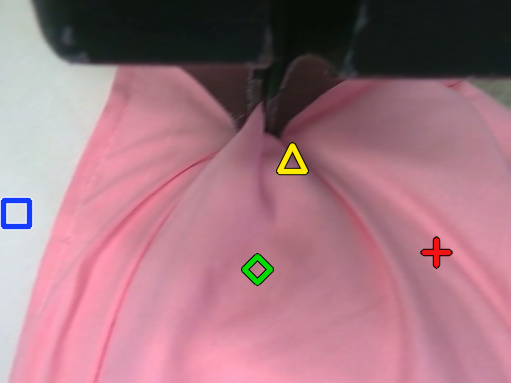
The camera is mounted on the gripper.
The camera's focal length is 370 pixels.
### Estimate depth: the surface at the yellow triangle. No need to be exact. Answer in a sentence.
The distance from the camera to the surface at the yellow triangle is 14 cm.

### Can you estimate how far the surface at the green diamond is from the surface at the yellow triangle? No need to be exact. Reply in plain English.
Straight-line distance, the surface at the yellow triangle to the surface at the green diamond: 5 cm.

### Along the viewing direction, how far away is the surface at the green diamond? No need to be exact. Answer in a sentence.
The surface at the green diamond appears at a camera distance of 15 cm.

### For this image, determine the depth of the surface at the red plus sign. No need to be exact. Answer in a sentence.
The surface at the red plus sign is at a depth of 15 cm.

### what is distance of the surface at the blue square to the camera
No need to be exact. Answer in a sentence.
The surface at the blue square is at a depth of 16 cm.

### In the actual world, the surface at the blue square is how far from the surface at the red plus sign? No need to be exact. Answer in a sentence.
The straight-line distance between the surface at the blue square and the surface at the red plus sign is 18 cm.

